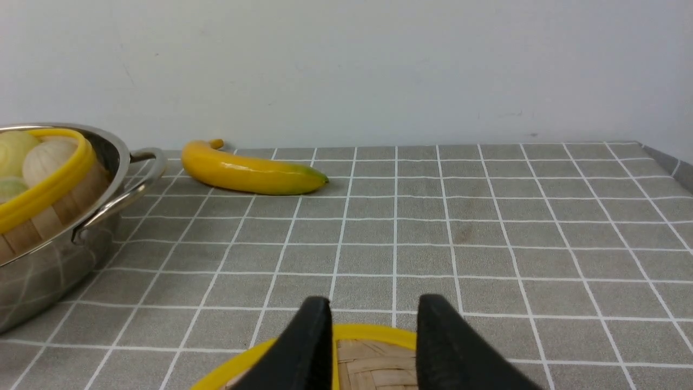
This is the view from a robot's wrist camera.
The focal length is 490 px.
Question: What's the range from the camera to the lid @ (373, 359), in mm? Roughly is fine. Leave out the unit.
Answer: 298

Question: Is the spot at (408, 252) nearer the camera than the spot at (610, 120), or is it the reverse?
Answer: spot at (408, 252)

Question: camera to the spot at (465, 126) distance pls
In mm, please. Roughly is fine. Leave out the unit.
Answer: 574

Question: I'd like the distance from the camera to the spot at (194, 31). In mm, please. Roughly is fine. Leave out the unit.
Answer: 527

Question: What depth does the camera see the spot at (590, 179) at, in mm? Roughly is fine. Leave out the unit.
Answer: 496

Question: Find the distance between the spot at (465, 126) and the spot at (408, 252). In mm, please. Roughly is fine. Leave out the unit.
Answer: 224

